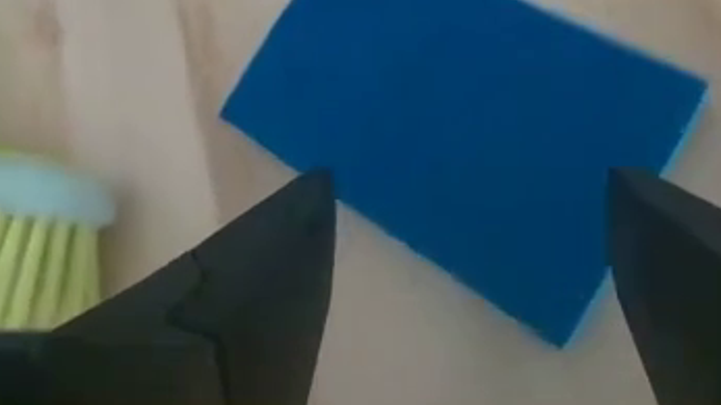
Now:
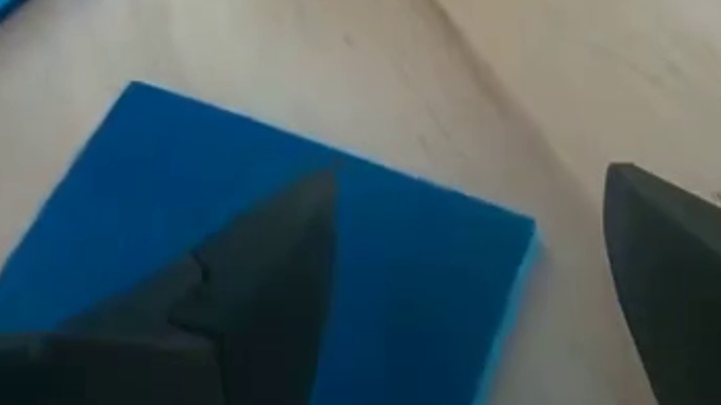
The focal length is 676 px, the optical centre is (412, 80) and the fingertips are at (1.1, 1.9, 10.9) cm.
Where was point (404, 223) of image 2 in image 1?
[586, 73]
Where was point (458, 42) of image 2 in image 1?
out of view
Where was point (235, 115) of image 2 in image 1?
out of view
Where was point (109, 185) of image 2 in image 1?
[327, 18]
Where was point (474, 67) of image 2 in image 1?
out of view
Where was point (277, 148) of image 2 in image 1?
out of view
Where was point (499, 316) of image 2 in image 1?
[666, 161]
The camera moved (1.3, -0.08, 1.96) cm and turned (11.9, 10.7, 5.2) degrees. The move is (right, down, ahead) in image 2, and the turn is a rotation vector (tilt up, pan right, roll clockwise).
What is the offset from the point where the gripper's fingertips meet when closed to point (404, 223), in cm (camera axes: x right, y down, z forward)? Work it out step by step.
In image 1: (586, 73)
Lens distortion: small
Corrected for the turn = (586, 73) rotated by (-11.9, -10.7, -5.2) degrees = (463, 203)
Shift in x = 463 − 404 = 59 px
Pixels from centre = 463 − 412 = 51 px
Depth = (focal length × move right − pixels from centre × move ahead) / shift = (676 × 1.3 − 51 × 1.96) / 59 = (878.8 − 99.96) / 59 = 778.84 / 59 = 13.2 cm
Right of the camera = (x − centre x) × depth / focal length = (404 − 412) × 13.2 / 676 = -0.2 cm
Down from the camera = (y − centre y) × depth / focal length = (223 − 80) × 13.2 / 676 = 2.8 cm
From the fingertips = (right, down, depth) − fingertips = (-0.2, 2.8, 13.2) − (1.1, 1.9, 10.9) = (-1.3, 0.9, 2.3) cm
Would the fingertips close on that exact spot? no
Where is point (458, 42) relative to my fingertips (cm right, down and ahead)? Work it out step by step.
In image 1: out of view, so can't triangulate
Depth by eye ≈ 16.4 cm
Right of the camera = (x − centre x) × depth / focal length = (458 − 412) × 16.4 / 676 = 1.1 cm
Down from the camera = (y − centre y) × depth / focal length = (42 − 80) × 16.4 / 676 = -0.9 cm
From the fingertips = (right, down, depth) − fingertips = (1.1, -0.9, 16.4) − (1.1, 1.9, 10.9) = (0.0, -2.8, 5.5) cm
Would the fingertips close on that exact spot? no
